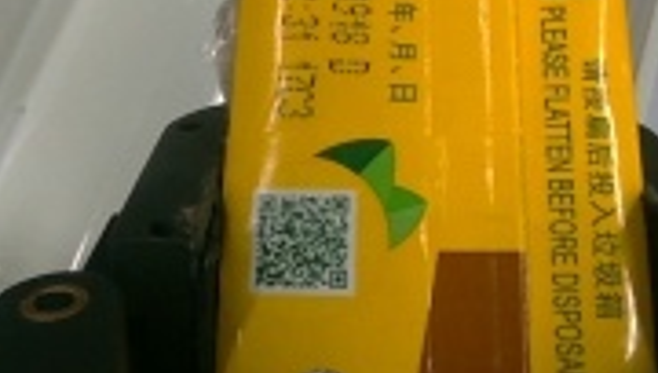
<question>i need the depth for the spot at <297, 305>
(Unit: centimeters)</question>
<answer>About 7.9 centimeters.</answer>
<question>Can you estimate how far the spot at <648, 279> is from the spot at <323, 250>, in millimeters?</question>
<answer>Roughly 32 millimeters in a straight line.</answer>
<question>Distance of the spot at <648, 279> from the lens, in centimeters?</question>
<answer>The camera is 7.8 centimeters from the spot at <648, 279>.</answer>
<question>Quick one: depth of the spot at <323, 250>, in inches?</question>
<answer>About 3.1 inches from the camera.</answer>
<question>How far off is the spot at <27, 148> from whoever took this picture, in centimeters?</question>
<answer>Looks like 26.5 centimeters.</answer>
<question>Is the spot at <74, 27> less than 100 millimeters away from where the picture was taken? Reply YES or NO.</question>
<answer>NO</answer>
